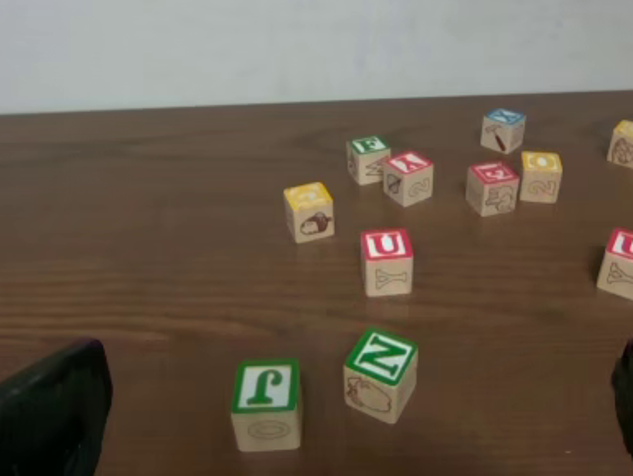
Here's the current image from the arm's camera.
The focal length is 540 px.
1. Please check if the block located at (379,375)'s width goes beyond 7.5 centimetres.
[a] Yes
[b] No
[b] No
